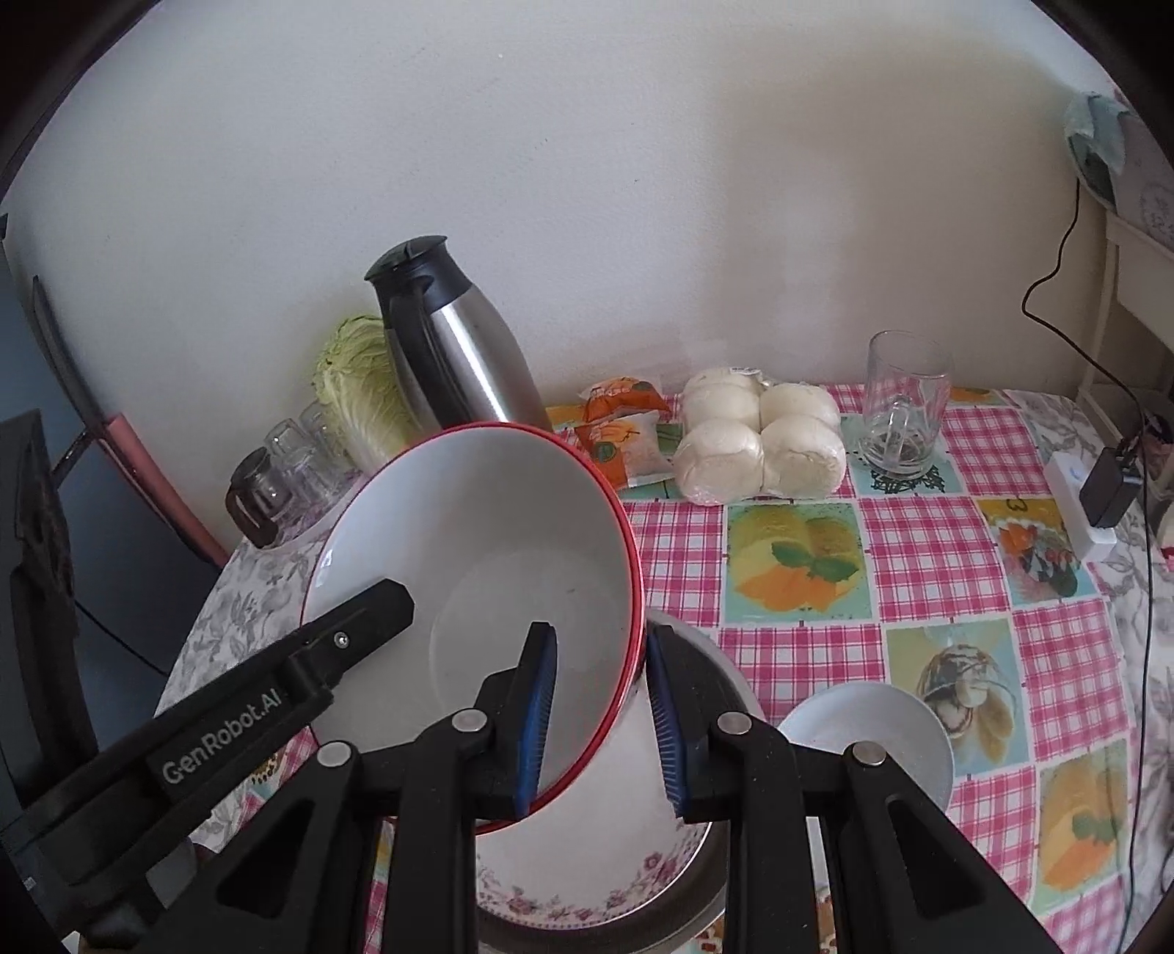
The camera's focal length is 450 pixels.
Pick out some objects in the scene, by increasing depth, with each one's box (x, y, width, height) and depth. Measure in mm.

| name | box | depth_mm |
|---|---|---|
| white floral plate | [476, 677, 234, 254] | 207 |
| small white bowl | [779, 681, 175, 206] | 215 |
| clear glass mug | [859, 330, 93, 149] | 285 |
| orange snack packet | [575, 410, 97, 79] | 413 |
| green cabbage | [312, 316, 106, 157] | 413 |
| orange snack packet | [581, 376, 89, 47] | 471 |
| clear glass mug | [225, 448, 80, 100] | 539 |
| drinking glass | [298, 401, 55, 70] | 575 |

